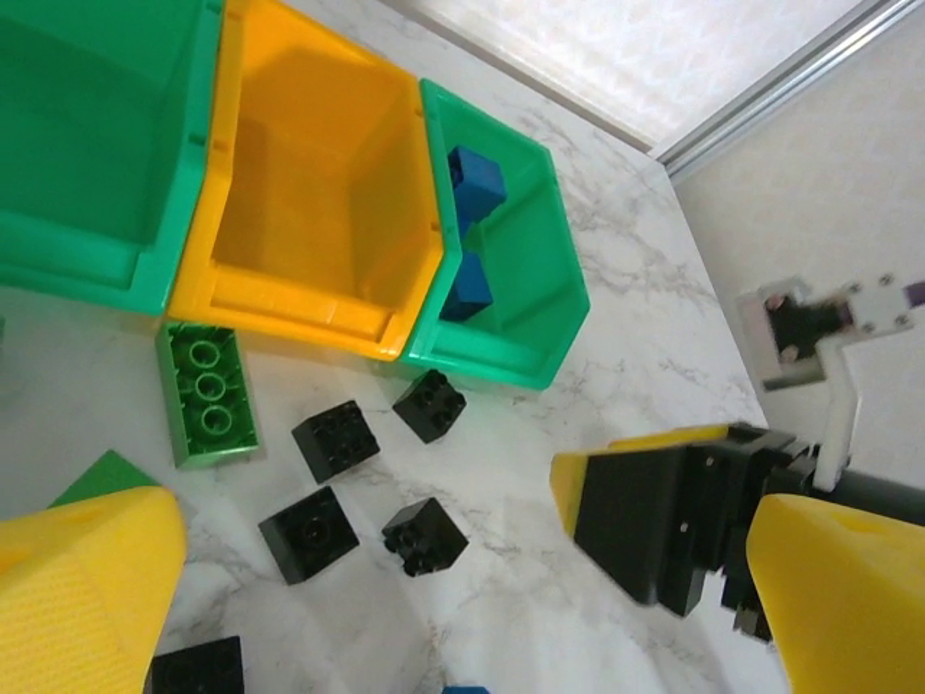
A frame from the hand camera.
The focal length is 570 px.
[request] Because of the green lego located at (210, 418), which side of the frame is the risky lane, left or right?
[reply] left
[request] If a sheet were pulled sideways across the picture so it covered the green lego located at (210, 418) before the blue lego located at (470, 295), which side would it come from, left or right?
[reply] left
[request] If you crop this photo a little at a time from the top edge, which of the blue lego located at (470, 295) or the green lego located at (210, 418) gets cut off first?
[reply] the blue lego
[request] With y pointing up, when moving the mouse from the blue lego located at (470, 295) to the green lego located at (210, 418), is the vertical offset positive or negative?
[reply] negative
